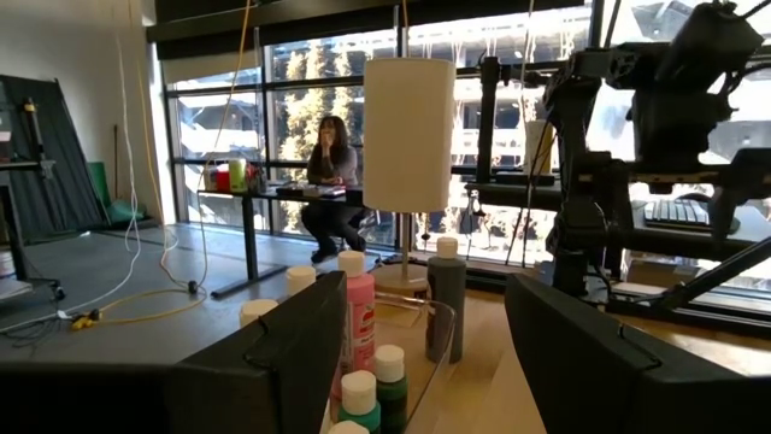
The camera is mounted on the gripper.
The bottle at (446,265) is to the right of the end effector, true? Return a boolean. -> true
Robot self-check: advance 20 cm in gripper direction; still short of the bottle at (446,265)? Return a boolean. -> true
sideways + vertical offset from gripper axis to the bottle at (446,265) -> right 5.9 cm, down 16.2 cm
